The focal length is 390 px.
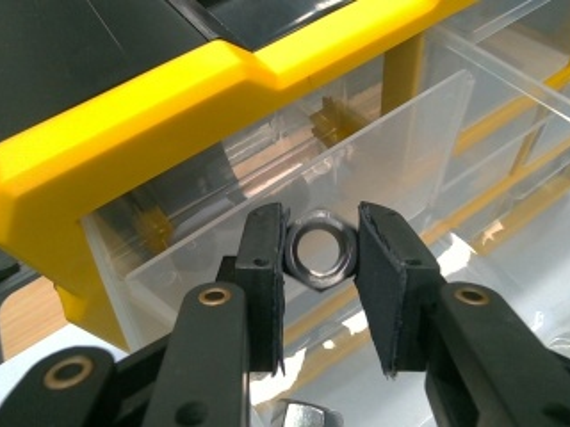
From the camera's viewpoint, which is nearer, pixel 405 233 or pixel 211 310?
pixel 211 310

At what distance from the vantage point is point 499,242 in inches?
15.13

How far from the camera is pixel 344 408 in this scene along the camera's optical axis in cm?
32.8

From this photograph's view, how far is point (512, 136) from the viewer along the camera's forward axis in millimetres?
221

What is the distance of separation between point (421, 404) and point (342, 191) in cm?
28.8

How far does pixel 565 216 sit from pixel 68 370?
0.46 metres

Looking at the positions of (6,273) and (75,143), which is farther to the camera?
(6,273)

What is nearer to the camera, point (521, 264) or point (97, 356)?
point (97, 356)

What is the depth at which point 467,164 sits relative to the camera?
213 mm

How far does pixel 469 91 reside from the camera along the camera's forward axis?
0.395 feet

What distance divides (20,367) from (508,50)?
19.65 inches

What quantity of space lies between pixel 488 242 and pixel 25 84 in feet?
1.30

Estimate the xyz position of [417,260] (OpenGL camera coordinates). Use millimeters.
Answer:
(27, -10, -78)

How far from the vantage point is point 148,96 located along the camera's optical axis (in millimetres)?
89

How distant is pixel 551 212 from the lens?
39.6 centimetres

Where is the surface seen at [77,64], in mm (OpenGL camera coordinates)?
(-55, 39, -101)

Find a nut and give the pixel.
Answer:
(319, 255)

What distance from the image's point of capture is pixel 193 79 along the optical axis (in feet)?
0.30
